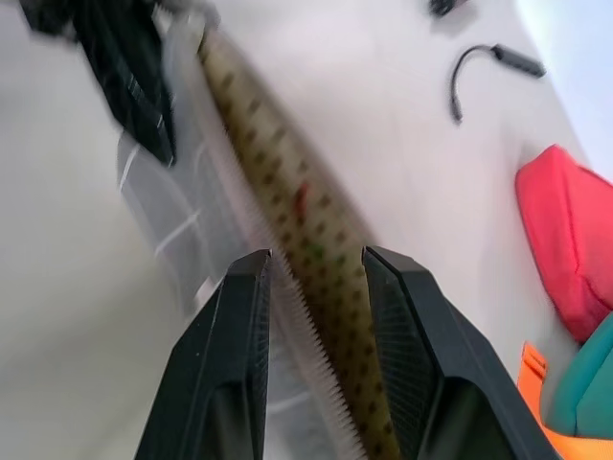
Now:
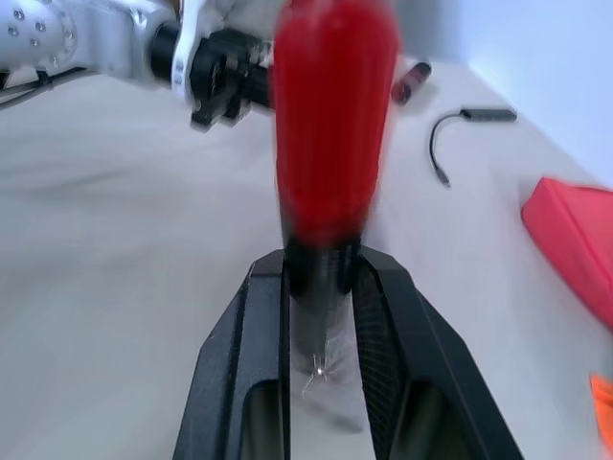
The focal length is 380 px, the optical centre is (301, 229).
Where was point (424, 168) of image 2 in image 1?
[440, 96]
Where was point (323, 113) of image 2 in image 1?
moved
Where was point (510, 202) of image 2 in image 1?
[510, 162]
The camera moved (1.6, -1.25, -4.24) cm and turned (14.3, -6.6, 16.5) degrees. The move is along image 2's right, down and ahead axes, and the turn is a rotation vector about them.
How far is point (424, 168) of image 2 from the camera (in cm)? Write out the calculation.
Match in image 1: (440, 96)
Lens distortion: small
With the camera's turn undone = (440, 96) rotated by (-14.3, 6.6, -16.5) degrees = (450, 153)
Disparity in x = 450 - 424 = 26 px
Pixels from centre = 450 - 301 = 149 px
Depth = (focal length × move right - pixels from centre × move ahead) / disparity = (380 × 1.6 - 149 × (-4.24)) / 26 = (608 - (-631.76)) / 26 = 1239.76 / 26 = 47.7 cm
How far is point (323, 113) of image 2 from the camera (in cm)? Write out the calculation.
Match in image 1: it moved, so can't triangulate
Estimated depth ≈ 5.6 cm
